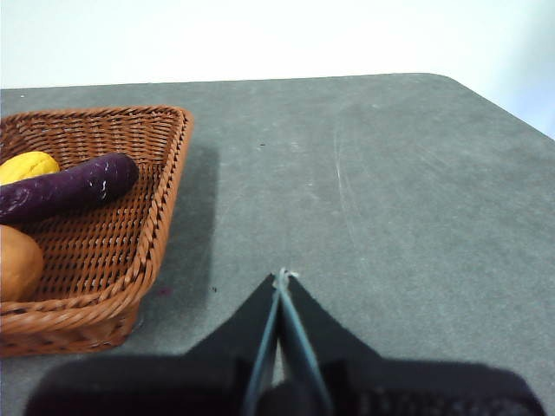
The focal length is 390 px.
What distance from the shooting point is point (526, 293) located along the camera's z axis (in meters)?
0.28

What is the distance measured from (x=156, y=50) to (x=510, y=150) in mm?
548

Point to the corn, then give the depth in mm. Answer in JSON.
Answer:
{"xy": [28, 165], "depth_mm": 330}

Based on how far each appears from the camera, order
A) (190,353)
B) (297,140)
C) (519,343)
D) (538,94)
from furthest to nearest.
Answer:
(538,94) > (297,140) > (519,343) > (190,353)

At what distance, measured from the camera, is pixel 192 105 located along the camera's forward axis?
0.62 m

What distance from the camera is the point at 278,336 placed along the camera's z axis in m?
0.12

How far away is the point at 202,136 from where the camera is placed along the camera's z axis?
0.52 m

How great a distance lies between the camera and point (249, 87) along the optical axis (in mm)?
702

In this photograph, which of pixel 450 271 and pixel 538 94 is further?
pixel 538 94

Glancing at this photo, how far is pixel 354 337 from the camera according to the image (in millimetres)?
88

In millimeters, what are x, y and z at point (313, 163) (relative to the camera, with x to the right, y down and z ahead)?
(34, -50, 452)

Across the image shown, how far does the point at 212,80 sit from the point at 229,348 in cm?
66.7

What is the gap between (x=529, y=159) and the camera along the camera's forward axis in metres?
0.45

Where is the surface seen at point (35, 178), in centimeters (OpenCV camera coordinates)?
(-18.3, -2.1, 28.9)

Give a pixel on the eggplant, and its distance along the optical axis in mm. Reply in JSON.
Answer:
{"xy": [70, 190], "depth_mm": 298}

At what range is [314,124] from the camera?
0.55 meters

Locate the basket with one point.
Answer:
[131,251]

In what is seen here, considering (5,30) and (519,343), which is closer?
(519,343)

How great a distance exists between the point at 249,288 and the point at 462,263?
0.17 m

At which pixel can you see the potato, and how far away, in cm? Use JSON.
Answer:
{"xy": [19, 263], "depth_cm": 23.2}

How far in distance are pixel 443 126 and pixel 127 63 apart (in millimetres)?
510
